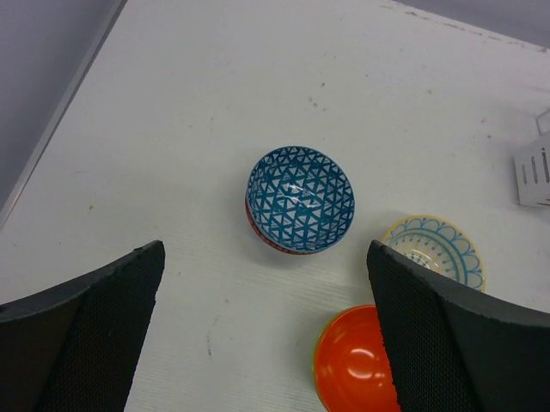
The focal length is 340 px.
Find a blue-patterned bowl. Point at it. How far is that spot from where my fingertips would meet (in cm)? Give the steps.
Where the fingertips would meet: pixel (261, 264), depth ≈ 14.8 cm
Blue-patterned bowl: pixel (430, 240), depth ≈ 39.7 cm
Forward = object depth - fingertip depth = 39.7 - 14.8 = 24.9 cm
Right of the fingertips ≈ 18.7 cm
Down from the fingertips ≈ 1.4 cm
Distance = sqrt(forward^2 + right^2 + down^2) = sqrt(24.9^2 + 18.7^2 + 1.4^2) = 31.2 cm
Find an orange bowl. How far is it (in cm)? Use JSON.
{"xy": [352, 372], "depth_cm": 33.2}
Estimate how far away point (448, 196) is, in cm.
44.8
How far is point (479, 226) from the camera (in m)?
0.440
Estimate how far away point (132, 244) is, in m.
0.381
